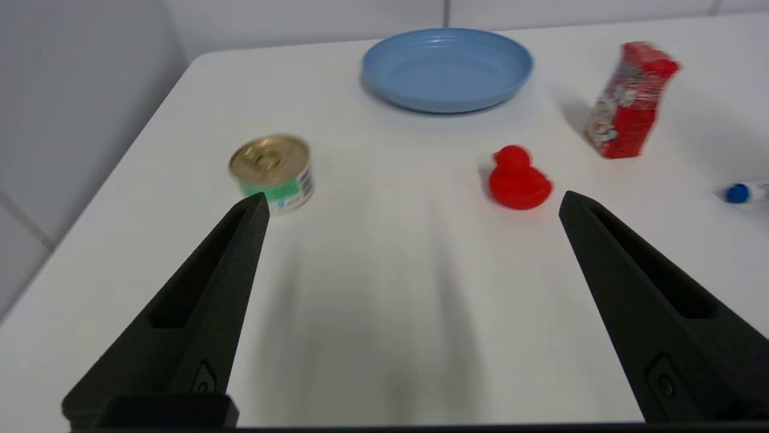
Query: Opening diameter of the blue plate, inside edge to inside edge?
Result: 183 millimetres.
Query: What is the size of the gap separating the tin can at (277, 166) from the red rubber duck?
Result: 143 millimetres.
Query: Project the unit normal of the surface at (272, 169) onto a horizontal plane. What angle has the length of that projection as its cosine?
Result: 89°.
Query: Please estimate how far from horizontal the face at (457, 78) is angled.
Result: 1°.
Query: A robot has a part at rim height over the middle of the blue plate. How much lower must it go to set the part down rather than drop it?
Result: 21 millimetres.
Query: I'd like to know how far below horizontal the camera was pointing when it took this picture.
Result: 45°.
